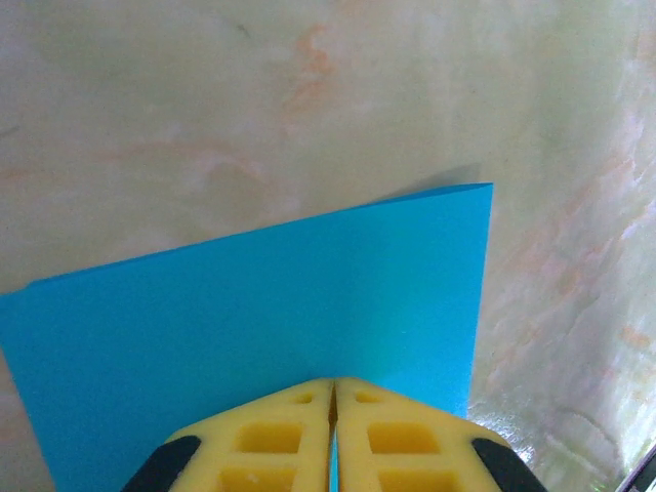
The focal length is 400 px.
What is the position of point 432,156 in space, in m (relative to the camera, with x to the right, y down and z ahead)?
(0.024, -0.021, 0.092)

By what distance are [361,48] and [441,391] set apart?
0.096 m

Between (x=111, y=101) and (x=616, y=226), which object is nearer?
(x=111, y=101)

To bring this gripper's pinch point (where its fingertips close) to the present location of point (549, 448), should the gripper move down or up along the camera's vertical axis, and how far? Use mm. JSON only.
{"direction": "down", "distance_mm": 71}

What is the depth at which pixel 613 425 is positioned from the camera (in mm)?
259

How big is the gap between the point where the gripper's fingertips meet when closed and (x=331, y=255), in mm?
31

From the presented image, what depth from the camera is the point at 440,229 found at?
97 mm

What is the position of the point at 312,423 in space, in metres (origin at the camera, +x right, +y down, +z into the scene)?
(-0.003, 0.031, 0.069)

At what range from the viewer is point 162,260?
0.063m

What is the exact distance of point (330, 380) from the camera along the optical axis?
87 mm

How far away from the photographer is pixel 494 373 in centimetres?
14.0

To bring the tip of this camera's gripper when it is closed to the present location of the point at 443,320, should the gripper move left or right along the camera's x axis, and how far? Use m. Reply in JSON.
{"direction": "right", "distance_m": 0.030}

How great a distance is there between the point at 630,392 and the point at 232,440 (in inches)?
11.76

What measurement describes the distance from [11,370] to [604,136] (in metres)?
0.174

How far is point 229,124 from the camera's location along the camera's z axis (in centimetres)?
6.4

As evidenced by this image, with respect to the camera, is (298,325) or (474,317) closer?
(298,325)

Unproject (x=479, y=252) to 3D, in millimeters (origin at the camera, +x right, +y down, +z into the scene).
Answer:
(41, 2, 108)

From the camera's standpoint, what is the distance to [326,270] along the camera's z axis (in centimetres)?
8.2

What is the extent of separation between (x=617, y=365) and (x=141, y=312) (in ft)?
0.859

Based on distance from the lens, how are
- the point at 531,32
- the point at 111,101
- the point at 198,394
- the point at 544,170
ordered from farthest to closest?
the point at 544,170 > the point at 531,32 > the point at 198,394 > the point at 111,101

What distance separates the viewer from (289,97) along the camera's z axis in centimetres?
6.8

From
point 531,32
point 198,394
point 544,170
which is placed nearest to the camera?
point 198,394

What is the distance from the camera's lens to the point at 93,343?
60mm

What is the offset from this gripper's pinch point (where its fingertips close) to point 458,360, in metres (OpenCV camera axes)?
(0.038, 0.004, 0.025)

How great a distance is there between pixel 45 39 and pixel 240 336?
53mm

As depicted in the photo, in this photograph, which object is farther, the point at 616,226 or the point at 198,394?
the point at 616,226

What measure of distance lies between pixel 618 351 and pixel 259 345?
230 millimetres
